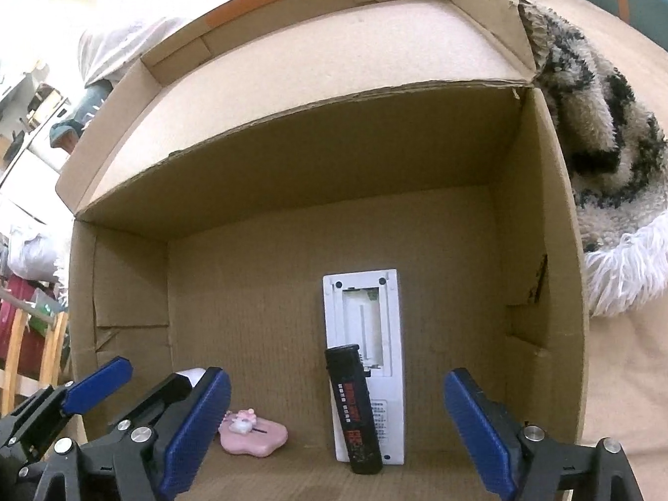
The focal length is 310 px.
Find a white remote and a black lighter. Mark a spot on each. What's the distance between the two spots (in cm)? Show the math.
White remote: pixel (364, 339), depth ≈ 17.5 cm
Black lighter: pixel (354, 413), depth ≈ 15.9 cm
Difference across the image ≈ 4.0 cm
Depth difference = 17.5 - 15.9 = 1.6 cm
Straight-line distance = √(difference across the image² + depth difference²) = √(4.0² + 1.6²) = 4.3 cm
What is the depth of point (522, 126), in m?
0.094
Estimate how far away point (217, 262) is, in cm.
22.9
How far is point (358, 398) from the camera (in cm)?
15.9
